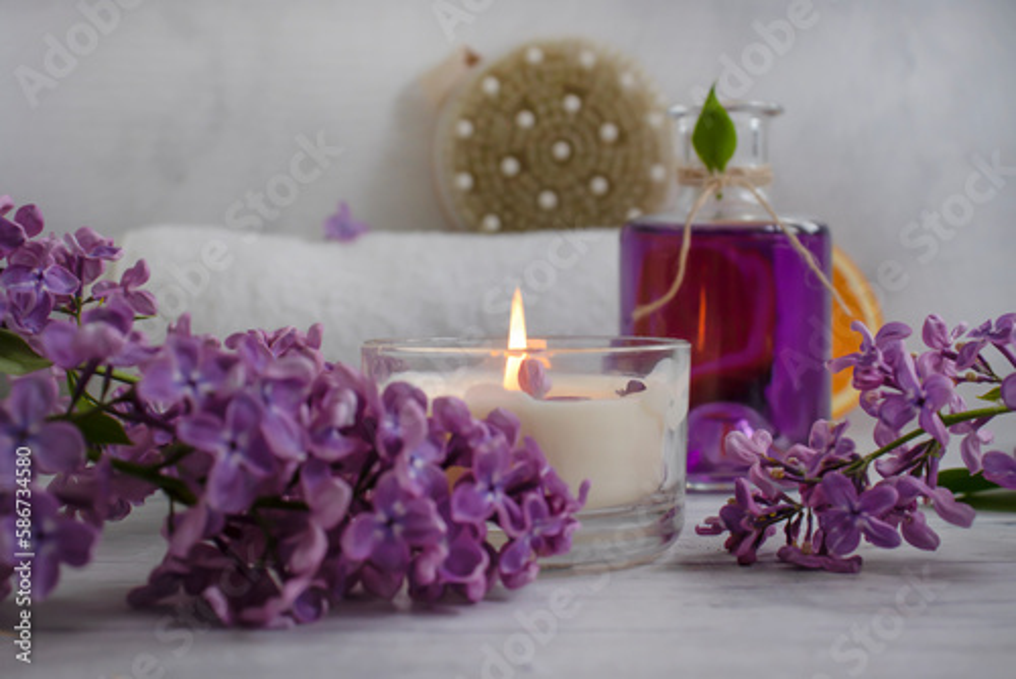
the glass bottle at column 736, row 305 size along longest axis:
12 cm
the glass candle holder longest dimension:
9 cm
distance from camera to the glass candle holder:
39 cm
width across the glass bottle at column 736, row 305:
7 cm
farther item, the orange object vs the glass bottle at column 736, row 305:
the orange object
depth of the rolled white towel:
69 cm
camera-to-flower stem at column 919, row 431 distance:
39 cm
